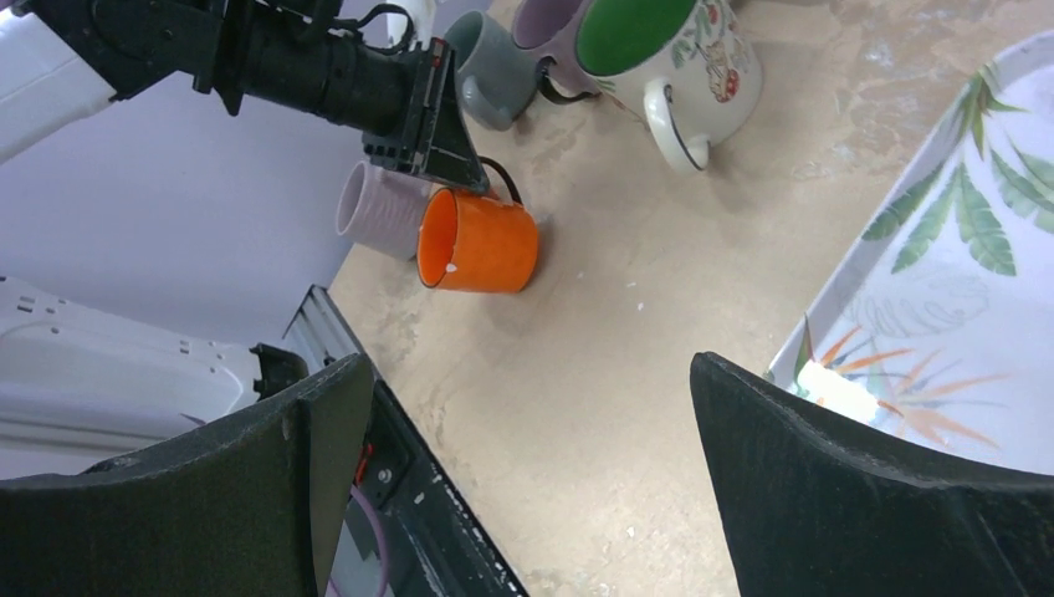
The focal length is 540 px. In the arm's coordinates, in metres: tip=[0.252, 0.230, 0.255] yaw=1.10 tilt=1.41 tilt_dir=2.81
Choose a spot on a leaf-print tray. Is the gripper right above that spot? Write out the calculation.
Leaf-print tray: pixel (916, 351)
Where the gripper would land: (804, 471)
Error right in the image ≈ 0.072 m
Error up in the image ≈ 0.055 m
Image right, in the arm's axes = (cos(yaw), sin(yaw)) = (cos(1.10), sin(1.10)) = (0.454, 0.891)
Image up, in the arm's axes = (-sin(yaw), cos(yaw)) = (-0.891, 0.454)
Move = error right × image right + error up × image up = 0.072 × (0.454, 0.891) + 0.055 × (-0.891, 0.454) = (-0.016, 0.089) m
Target = tip + move = (0.252, 0.230) + (-0.016, 0.089) = (0.236, 0.319) m
Distance to move = √((-0.016)² + 0.089²) = 0.090 m
Lined up (within 0.02 m)? 0.090 ≥ 0.02, so no
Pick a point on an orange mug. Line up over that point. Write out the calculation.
Orange mug: pixel (477, 239)
Where the gripper would land: (804, 471)
Error right in the image ≈ -0.194 m
Error up in the image ≈ 0.199 m
Image right, in the arm's axes = (cos(yaw), sin(yaw)) = (cos(1.10), sin(1.10)) = (0.454, 0.891)
Image up, in the arm's axes = (-sin(yaw), cos(yaw)) = (-0.891, 0.454)
Move = error right × image right + error up × image up = -0.194 × (0.454, 0.891) + 0.199 × (-0.891, 0.454) = (-0.265, -0.083) m
Target = tip + move = (0.252, 0.230) + (-0.265, -0.083) = (-0.013, 0.147) m
Distance to move = √((-0.265)² + (-0.083)²) = 0.278 m
Lined up already (within 0.02 m)? 0.278 ≥ 0.02, so no
